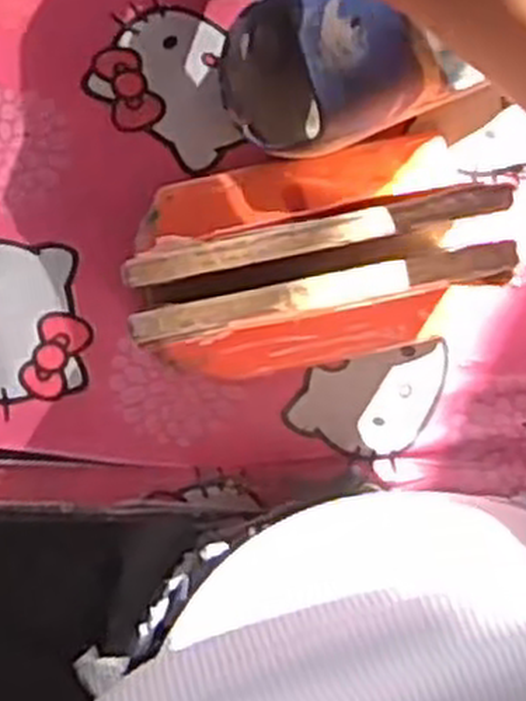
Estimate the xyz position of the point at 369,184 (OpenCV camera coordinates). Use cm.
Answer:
(5.3, -8.3, 48.2)

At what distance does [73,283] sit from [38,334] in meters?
0.030

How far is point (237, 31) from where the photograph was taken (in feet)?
1.529

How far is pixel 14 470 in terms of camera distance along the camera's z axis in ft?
1.631

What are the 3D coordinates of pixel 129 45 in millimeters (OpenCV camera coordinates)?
(-67, -154, 483)

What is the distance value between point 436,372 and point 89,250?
186 millimetres

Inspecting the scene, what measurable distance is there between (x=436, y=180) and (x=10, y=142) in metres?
0.214

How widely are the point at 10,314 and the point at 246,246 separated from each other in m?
0.160

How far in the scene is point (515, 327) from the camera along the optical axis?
0.505 meters

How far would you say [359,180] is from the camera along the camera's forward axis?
0.482 m

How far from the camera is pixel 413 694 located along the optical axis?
0.828 feet

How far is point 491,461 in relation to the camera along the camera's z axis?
0.509m

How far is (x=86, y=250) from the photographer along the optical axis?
1.612ft

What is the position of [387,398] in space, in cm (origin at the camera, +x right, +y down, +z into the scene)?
(6.3, 2.3, 50.5)

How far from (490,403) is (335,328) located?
0.289 feet

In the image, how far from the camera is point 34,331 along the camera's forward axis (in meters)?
0.493

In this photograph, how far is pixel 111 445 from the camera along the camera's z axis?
0.497m

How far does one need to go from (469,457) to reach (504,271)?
142mm
